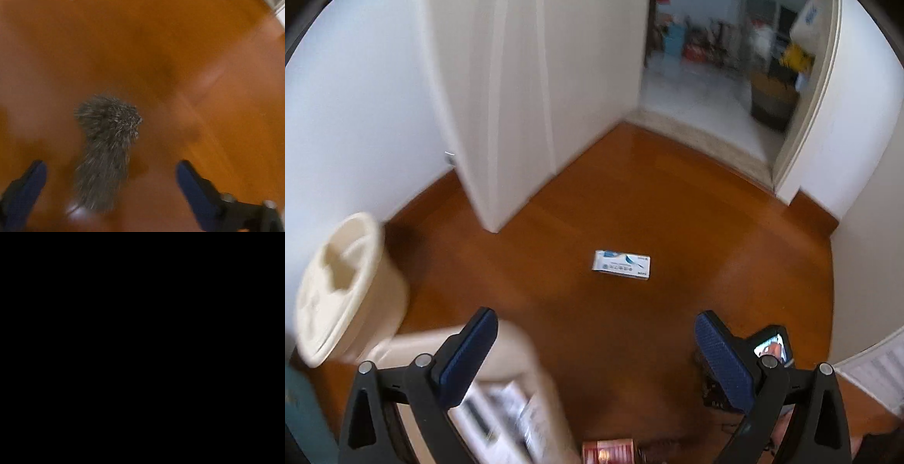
Input: Which of point (89, 144) or point (223, 93) is the shorter distance from the camera?
Output: point (89, 144)
Input: Depth reading at the wooden floor at (169, 36)? Roughly is fine.
Output: 23 centimeters
Input: Distance from camera: which is greater, point (250, 110) or point (94, 72)?
Output: point (250, 110)
Input: Distance from camera to point (105, 31) minus distance to point (23, 95): what is it? Roughly is fine.
Output: 4 centimeters
Input: What distance is point (77, 80) from the camera at? Roughly is fine.
Output: 19 centimeters
Input: How far is the wooden floor at (169, 36) located from point (89, 144)? Roughly is fine.
Output: 19 centimeters
Input: Distance, point (105, 31) to point (223, 93)? Roughly is fine.
Output: 19 centimeters
